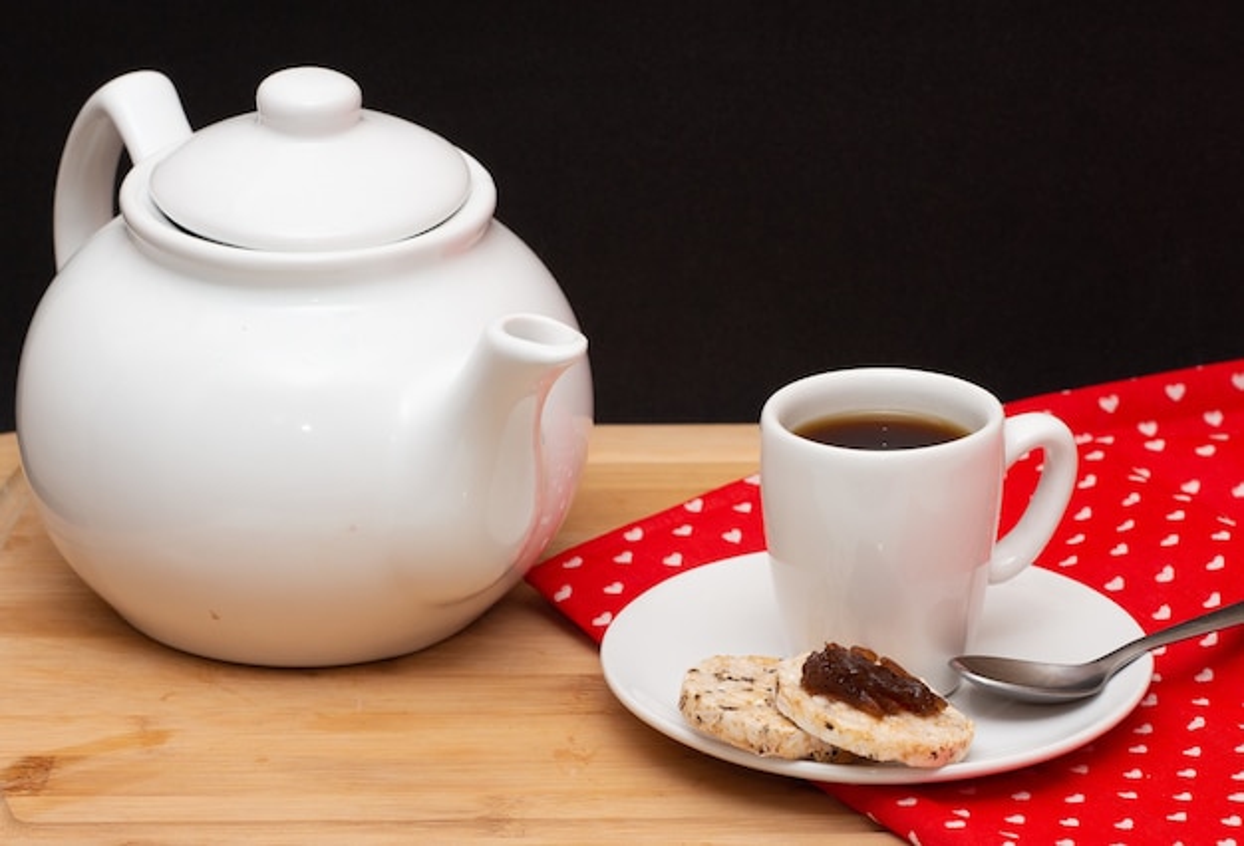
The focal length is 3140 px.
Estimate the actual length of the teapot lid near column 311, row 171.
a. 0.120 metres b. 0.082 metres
b
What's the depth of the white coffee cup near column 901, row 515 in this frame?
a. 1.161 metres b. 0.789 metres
b
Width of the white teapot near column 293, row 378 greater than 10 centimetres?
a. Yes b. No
a
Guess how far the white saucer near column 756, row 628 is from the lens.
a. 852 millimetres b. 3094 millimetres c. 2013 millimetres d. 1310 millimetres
a
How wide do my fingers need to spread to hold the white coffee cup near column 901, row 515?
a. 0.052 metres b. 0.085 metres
b
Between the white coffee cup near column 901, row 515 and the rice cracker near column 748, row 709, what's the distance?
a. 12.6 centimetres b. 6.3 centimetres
b
